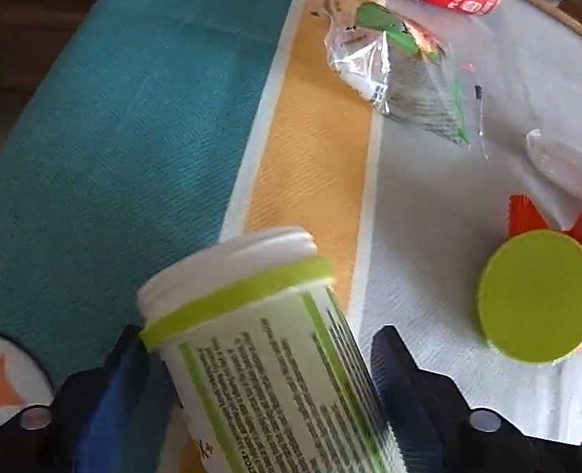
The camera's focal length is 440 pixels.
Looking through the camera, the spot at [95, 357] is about 12.5 cm away.
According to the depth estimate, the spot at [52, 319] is 12.5 cm from the camera.
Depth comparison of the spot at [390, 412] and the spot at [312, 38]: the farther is the spot at [312, 38].
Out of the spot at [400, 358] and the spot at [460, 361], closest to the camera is the spot at [400, 358].
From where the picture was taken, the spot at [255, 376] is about 9.1 cm away.
